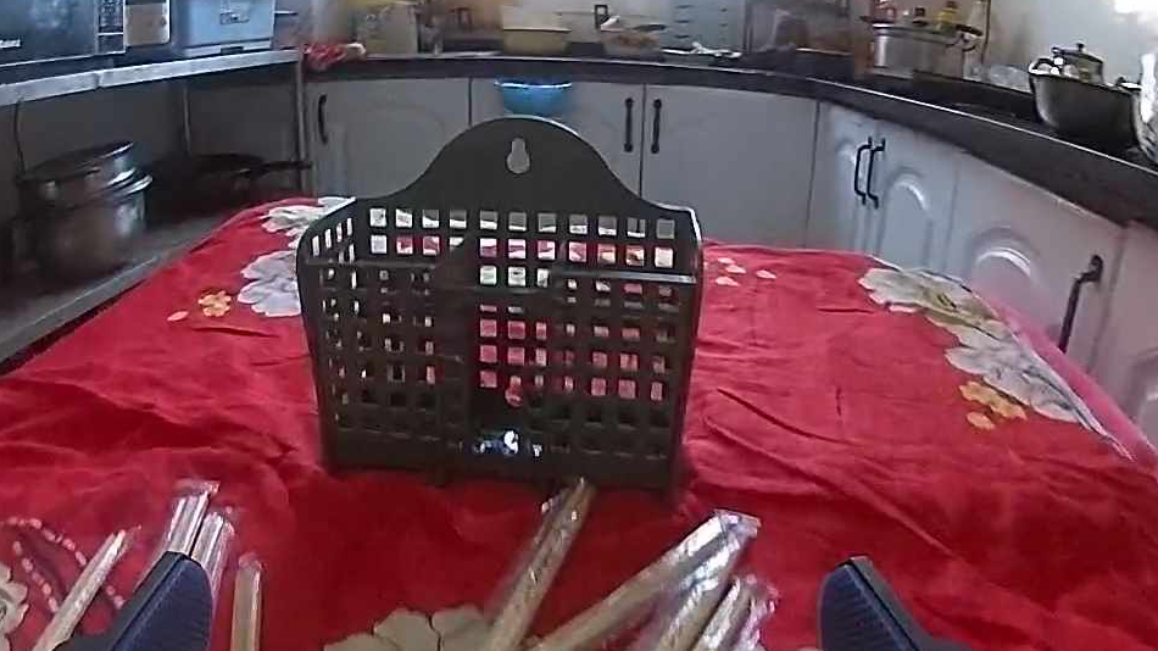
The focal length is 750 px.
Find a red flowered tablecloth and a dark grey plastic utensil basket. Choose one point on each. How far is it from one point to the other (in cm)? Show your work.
Red flowered tablecloth: at (951, 460), depth ≈ 33.2 cm
Dark grey plastic utensil basket: at (506, 350), depth ≈ 33.0 cm
Difference in the image plane ≈ 23.1 cm
Depth difference = 33.2 − 33.0 = 0.2 cm
Straight-line distance = √(difference in the image plane² + depth difference²) = √(23.1² + 0.2²) = 23.1 cm
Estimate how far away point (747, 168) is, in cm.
165.0
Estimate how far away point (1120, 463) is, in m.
0.30
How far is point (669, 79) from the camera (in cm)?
160.7
